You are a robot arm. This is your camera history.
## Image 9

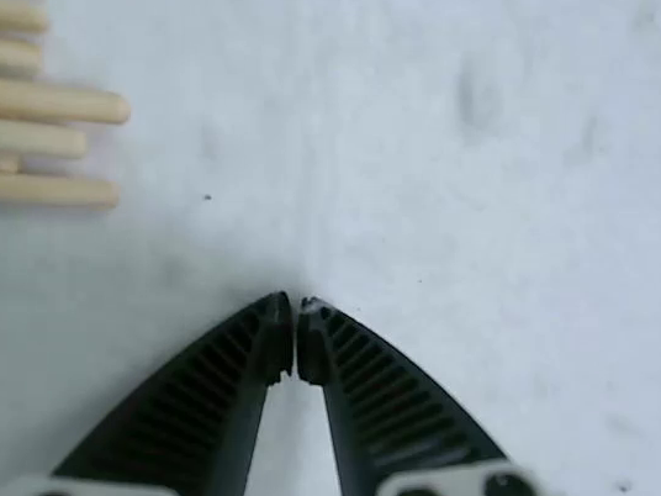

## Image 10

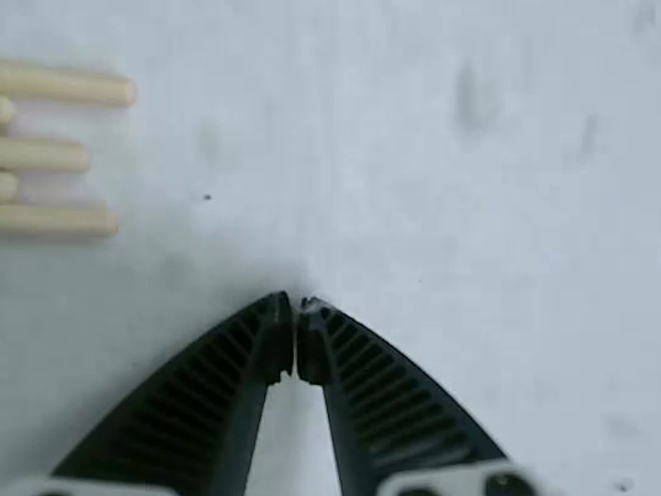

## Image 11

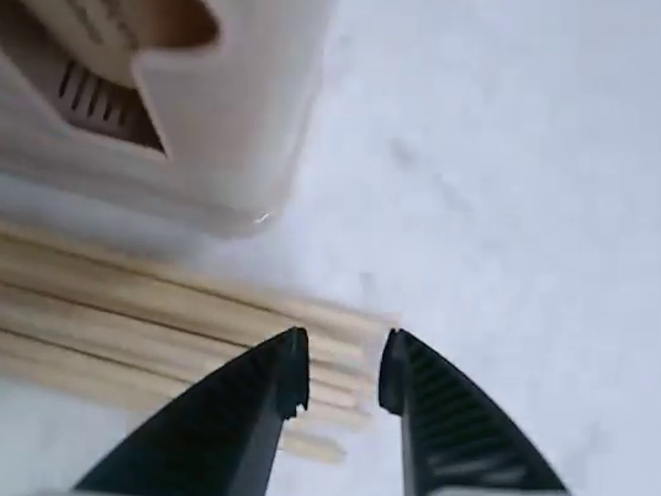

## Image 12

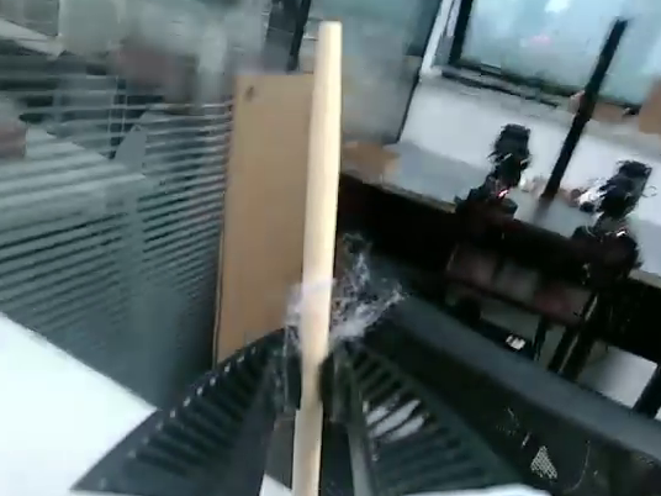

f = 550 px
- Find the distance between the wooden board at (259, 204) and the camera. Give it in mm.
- 1215 mm or so.
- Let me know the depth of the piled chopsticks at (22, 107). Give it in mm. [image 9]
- 110 mm or so.
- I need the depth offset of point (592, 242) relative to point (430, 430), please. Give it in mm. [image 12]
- About 964 mm.
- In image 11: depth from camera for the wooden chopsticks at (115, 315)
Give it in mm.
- Estimated at 169 mm.
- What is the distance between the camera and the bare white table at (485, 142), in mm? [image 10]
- It's 165 mm away.
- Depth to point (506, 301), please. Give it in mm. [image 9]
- I'd estimate 166 mm.
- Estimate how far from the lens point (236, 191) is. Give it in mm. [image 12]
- Approximately 1129 mm.
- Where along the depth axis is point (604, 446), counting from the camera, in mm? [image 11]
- 185 mm.
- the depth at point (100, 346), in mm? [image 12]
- Its depth is about 1020 mm.
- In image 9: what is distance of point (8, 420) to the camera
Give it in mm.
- About 122 mm.
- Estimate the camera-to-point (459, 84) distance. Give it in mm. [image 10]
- Its depth is about 161 mm.
